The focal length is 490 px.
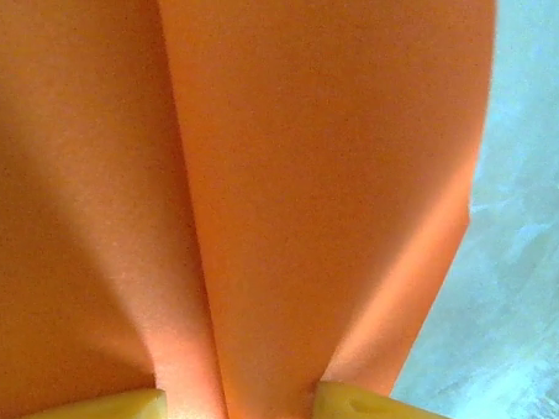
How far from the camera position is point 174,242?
73 millimetres

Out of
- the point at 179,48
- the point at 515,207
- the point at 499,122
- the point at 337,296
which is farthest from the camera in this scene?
the point at 515,207

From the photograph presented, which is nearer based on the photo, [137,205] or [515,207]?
[137,205]

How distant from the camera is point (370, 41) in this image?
77 millimetres

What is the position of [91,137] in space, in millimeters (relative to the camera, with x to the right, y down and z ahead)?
(-23, -9, 58)

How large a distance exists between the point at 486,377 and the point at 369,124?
159 millimetres

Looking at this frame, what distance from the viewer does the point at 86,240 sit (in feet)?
0.21

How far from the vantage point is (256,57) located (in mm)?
66

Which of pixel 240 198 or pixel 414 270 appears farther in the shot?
pixel 414 270

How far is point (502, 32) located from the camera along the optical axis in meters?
0.10

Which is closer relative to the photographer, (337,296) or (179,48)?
(179,48)

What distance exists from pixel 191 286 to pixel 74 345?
0.02 m

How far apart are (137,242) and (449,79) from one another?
0.208ft

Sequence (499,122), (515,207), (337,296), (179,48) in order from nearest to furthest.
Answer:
(179,48) < (337,296) < (499,122) < (515,207)

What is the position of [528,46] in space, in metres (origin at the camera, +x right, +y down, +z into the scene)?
(0.052, -0.034, 0.109)

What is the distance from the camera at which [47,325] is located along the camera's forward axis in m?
0.07

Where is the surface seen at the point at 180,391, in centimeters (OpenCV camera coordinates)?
(-1.8, 3.4, 8.8)

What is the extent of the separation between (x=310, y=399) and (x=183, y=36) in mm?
77

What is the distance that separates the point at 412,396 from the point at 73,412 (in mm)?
124

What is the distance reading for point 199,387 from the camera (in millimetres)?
90

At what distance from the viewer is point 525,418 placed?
281 mm

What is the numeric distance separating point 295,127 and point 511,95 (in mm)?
63

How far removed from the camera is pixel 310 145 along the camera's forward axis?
3.08 inches
